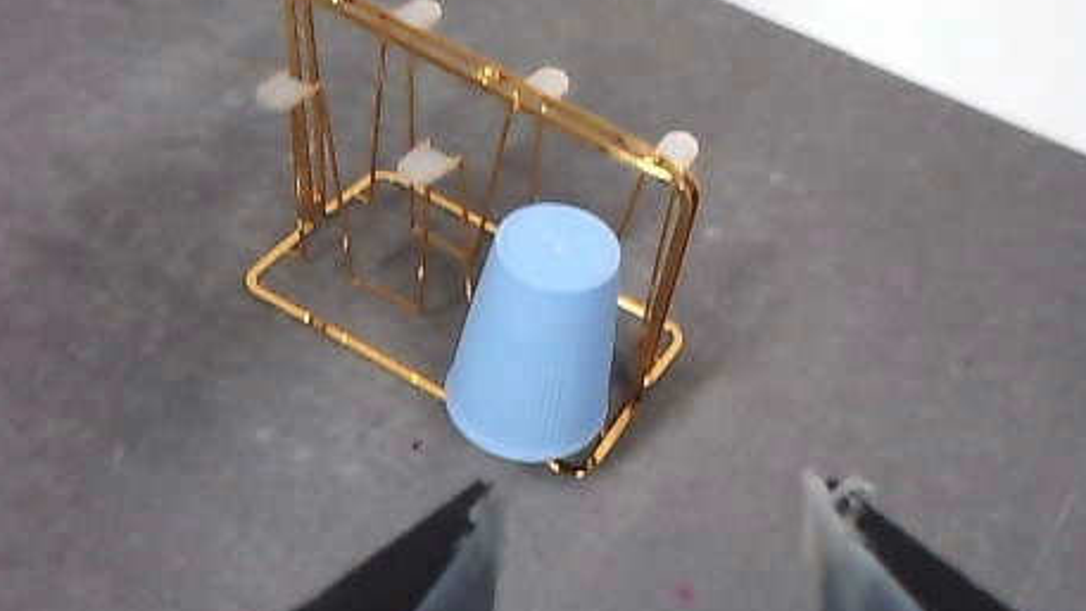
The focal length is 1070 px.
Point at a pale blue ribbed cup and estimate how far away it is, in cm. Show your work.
Pixel: (526, 386)
Opposite edges: (521, 460), (546, 202)
Apparent size = √((546 − 521)² + (460 − 202)²) = 259 px
Real size ≈ 12.6 cm
Distance from the camera = focal length × real size / apparent size = 1070 × 12.6 / 259 = 52.1 cm
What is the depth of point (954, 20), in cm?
83.8
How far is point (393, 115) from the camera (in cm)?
71.7
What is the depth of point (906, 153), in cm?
81.4
